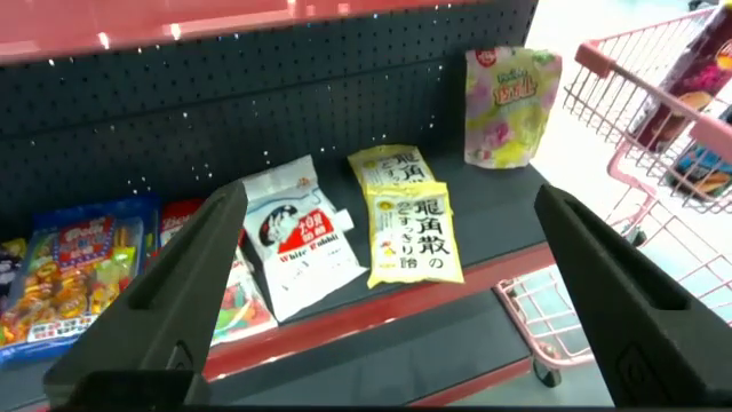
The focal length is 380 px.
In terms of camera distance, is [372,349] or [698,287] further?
[698,287]

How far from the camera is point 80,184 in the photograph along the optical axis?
0.555 m

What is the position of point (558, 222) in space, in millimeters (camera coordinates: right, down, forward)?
(59, 3, 115)

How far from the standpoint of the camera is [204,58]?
19.72 inches

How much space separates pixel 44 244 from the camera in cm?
52.2

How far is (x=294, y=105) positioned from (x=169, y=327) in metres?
0.552

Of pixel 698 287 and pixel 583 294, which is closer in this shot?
pixel 583 294

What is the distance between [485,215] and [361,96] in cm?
28.1

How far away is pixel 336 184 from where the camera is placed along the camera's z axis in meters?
0.646

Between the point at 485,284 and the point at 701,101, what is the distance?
386 mm

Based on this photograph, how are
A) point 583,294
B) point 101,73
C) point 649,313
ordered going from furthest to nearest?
point 101,73, point 583,294, point 649,313

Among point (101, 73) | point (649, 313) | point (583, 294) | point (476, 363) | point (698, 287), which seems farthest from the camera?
point (698, 287)

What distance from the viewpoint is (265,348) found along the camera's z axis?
18.74 inches

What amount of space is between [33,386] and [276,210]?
34.0 centimetres

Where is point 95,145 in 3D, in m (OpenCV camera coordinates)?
(-0.384, -0.095, 0.526)

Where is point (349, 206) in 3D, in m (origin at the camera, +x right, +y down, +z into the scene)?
(-0.027, -0.010, 0.610)

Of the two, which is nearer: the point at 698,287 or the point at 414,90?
the point at 414,90

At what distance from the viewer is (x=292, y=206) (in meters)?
0.548

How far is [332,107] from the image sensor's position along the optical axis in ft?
2.008

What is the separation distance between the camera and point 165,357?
0.074m

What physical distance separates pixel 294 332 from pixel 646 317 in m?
0.454

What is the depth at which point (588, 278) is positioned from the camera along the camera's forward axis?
98 mm

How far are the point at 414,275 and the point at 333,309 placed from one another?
11.8cm
